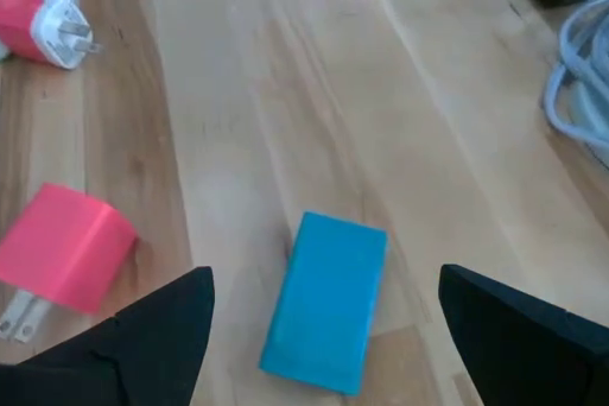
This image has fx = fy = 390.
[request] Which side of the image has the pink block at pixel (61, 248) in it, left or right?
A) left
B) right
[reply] A)
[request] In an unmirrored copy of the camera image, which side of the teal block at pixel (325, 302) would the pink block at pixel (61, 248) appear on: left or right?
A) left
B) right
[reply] A)
